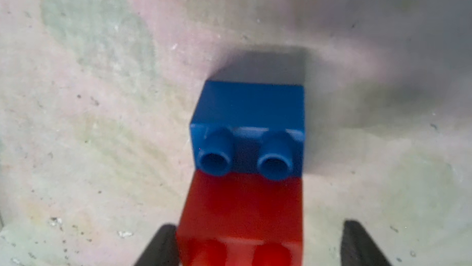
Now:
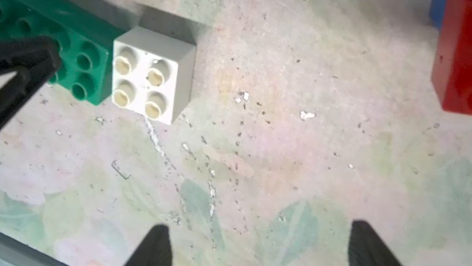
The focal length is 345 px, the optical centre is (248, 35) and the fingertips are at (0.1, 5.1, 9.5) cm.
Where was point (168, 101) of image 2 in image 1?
out of view
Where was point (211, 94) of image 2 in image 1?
[23, 219]
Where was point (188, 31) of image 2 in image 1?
out of view
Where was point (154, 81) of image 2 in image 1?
out of view
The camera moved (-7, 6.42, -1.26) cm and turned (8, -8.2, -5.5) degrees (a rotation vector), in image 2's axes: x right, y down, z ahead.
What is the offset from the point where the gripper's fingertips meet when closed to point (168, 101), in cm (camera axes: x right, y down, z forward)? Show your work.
Same point in image 1: out of view, so can't triangulate
Depth by eye ≈ 15.7 cm
Right of the camera ≈ -3.7 cm
Down from the camera ≈ 2.8 cm
Offset = (right, down, depth) - fingertips = (-3.7, 2.8, 15.7) - (0.1, 5.1, 9.5) = (-3.8, -2.3, 6.2) cm
Between the fingers? no
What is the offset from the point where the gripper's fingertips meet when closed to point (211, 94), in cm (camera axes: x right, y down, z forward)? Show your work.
Same point in image 1: (23, 219)
Lens distortion: small
Corrected for the turn = (23, 219) rotated by (-8, 8.2, 5.5) degrees = (55, 246)
Disparity in x = 55 - 211 = -156 px
Pixels from centre = 55 - 248 = -193 px
Depth = (focal length · move right - pixels from centre · move ahead) / disparity = (345 · (-7) - (-193) · (-1.26)) / (-156) = (-2415 - 243.18) / (-156) = -2658.18 / (-156) = 17.0 cm
Right of the camera ≈ -1.8 cm
Down from the camera ≈ 2.7 cm
Offset = (right, down, depth) - fingertips = (-1.8, 2.7, 17.0) - (0.1, 5.1, 9.5) = (-1.9, -2.4, 7.5) cm
Between the fingers? no
